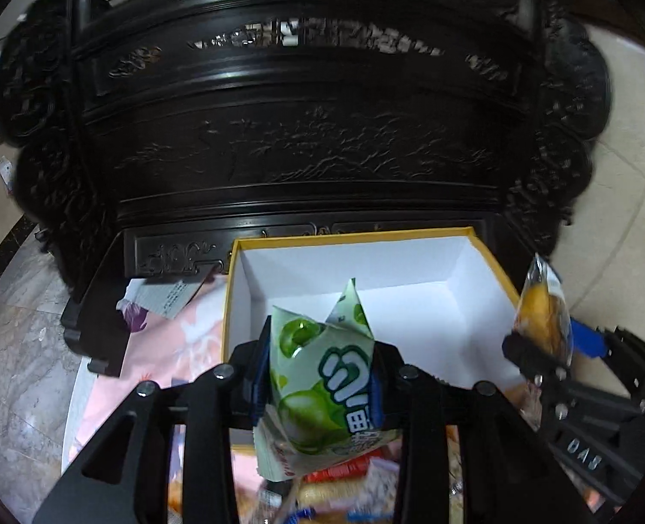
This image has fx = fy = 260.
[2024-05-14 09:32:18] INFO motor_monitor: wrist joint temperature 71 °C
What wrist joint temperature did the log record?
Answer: 71 °C
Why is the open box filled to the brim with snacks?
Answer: It isn't full; the visible inside of the open box looks empty.
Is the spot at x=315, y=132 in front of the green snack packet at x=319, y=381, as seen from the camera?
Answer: No.
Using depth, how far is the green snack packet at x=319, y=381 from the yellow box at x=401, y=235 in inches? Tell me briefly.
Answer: ~10.8in
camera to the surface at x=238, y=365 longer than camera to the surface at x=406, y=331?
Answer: No.
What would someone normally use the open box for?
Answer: It is normally used for holding or storing things.
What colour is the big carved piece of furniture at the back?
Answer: Very dark, almost black
